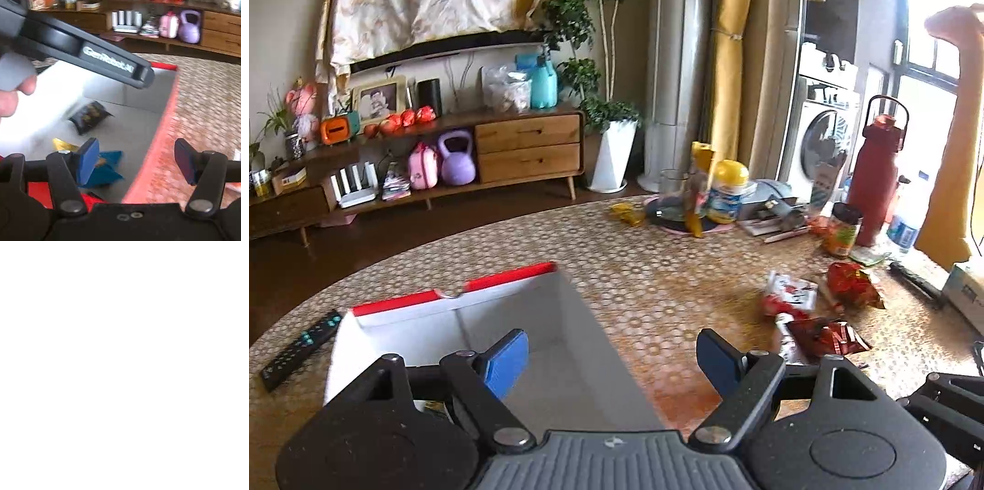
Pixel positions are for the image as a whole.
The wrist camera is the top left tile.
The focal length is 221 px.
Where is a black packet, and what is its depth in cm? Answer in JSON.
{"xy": [88, 116], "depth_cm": 37.4}
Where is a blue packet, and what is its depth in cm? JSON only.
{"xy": [109, 171], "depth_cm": 28.7}
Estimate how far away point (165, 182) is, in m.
0.294
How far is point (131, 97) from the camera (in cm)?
43.1
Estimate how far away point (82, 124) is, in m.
0.369
